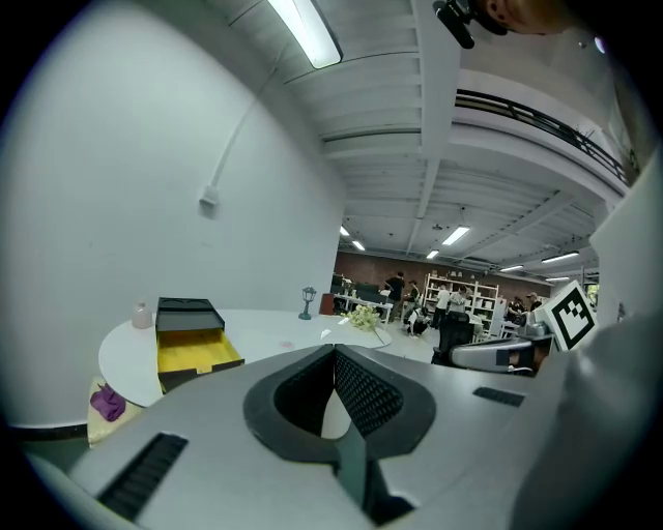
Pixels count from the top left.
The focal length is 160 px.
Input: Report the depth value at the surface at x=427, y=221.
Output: 312.7 centimetres
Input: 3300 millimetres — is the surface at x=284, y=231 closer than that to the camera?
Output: Yes
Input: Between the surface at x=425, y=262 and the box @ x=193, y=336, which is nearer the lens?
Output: The box @ x=193, y=336
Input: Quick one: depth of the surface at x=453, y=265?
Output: 482.6 centimetres
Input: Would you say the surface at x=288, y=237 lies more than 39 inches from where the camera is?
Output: Yes
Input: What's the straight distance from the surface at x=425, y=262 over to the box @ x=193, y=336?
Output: 580.0 centimetres
